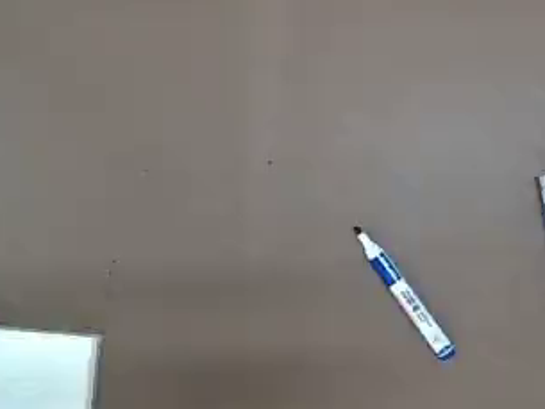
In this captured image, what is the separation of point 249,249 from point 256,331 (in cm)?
7.0

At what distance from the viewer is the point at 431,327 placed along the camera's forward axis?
0.568m

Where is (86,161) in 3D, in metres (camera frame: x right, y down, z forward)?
(-0.150, -0.035, 0.609)

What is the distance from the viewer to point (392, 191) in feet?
1.913

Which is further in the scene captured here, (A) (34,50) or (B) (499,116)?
(A) (34,50)

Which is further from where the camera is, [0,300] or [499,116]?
[0,300]

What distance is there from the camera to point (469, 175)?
57.6 centimetres

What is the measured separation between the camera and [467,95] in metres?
0.577

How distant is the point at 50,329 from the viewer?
0.612m

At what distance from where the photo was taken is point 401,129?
58.3 cm

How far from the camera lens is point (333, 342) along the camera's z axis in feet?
1.930

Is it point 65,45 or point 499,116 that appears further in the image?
point 65,45

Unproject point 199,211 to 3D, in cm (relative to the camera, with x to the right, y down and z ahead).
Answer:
(-5.9, 0.6, 60.0)

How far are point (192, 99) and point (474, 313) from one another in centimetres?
30.0

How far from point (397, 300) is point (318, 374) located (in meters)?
0.092

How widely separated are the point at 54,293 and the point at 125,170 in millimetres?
119

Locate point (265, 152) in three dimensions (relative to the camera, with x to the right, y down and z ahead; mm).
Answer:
(-4, -43, 594)

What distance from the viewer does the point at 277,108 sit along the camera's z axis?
0.593 metres

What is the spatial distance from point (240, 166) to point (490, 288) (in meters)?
0.237

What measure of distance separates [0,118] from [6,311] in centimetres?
16.0

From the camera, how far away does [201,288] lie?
0.599 m
